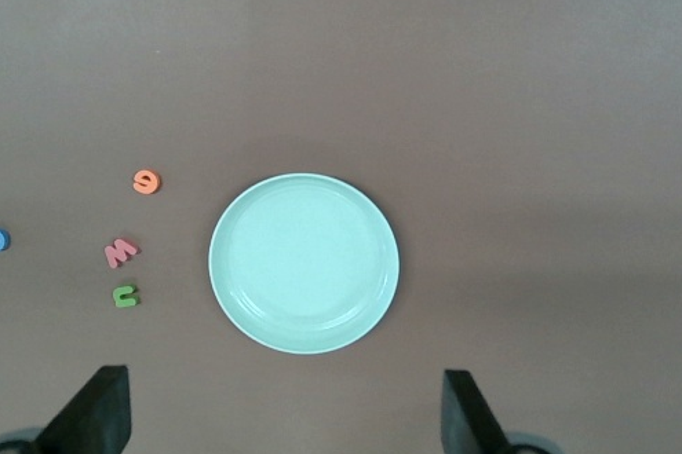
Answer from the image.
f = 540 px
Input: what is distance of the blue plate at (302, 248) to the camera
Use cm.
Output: 57.1 centimeters
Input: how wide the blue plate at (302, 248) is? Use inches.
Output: 7.8 inches
